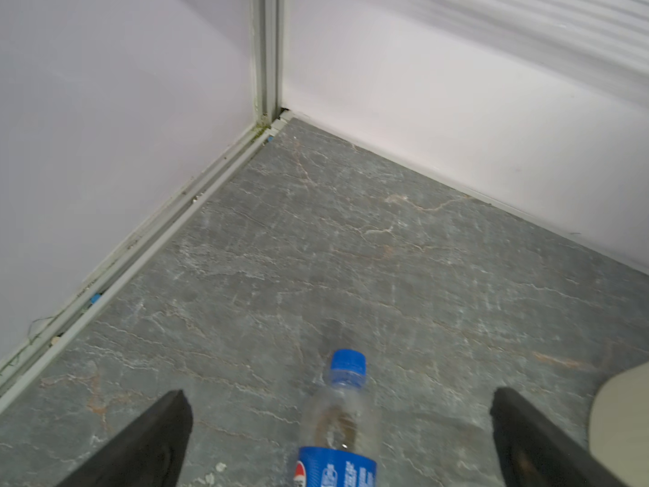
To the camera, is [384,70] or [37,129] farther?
[384,70]

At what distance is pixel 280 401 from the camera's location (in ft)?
0.888

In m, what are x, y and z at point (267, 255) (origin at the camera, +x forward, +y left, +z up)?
(0.349, 0.063, -0.012)

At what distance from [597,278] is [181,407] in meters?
0.502

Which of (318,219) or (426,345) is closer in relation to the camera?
(426,345)

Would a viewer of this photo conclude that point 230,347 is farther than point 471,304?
No

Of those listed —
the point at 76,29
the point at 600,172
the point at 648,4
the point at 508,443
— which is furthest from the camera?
the point at 600,172

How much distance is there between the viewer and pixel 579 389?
12.09 inches

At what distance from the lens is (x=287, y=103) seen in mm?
519

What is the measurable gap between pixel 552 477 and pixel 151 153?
1.337ft

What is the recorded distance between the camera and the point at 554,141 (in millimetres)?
385

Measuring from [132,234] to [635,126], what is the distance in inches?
23.84

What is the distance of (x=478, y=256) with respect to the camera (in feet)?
1.266

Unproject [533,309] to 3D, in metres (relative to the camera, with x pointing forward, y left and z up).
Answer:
(0.353, -0.247, -0.073)

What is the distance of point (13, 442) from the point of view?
0.775 feet

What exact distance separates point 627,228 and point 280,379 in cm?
49.9

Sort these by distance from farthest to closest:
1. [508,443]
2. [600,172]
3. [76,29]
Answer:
1. [600,172]
2. [76,29]
3. [508,443]

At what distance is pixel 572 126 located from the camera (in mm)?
367

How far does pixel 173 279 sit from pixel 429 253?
29.3cm

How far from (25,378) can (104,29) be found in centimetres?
27.5

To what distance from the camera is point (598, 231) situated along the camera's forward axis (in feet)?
1.402

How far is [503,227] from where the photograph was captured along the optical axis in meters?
0.420

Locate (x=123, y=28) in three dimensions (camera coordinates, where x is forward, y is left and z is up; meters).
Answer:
(0.271, 0.176, 0.177)
